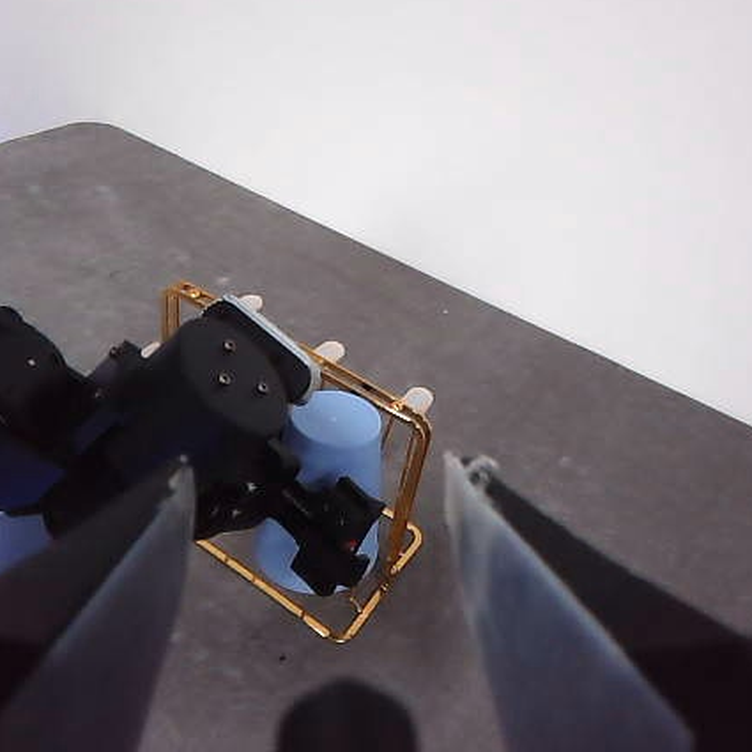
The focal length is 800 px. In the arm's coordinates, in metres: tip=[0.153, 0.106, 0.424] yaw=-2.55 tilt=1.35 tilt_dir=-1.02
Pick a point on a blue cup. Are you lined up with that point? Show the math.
Blue cup: pixel (331, 432)
Spot straight below the gripper: below the image
Offset right in the image ≈ 0.030 m
Offset up in the image ≈ 0.215 m
Image right, in the arm's axes = (cos(yaw), sin(yaw)) = (cos(-2.55), sin(-2.55)) = (-0.830, -0.558)
Image up, in the arm's axes = (-sin(yaw), cos(yaw)) = (0.558, -0.830)
Move = offset right · image right + offset up · image up = 0.030 · (-0.830, -0.558) + 0.215 · (0.558, -0.830) = (0.095, -0.195) m
Goal = tip + move = (0.153, 0.106) + (0.095, -0.195) = (0.248, -0.089) m
Length of the move = √(0.095² + (-0.195)²) = 0.217 m
Lined up (within 0.02 m)? 0.217 ≥ 0.02, so no
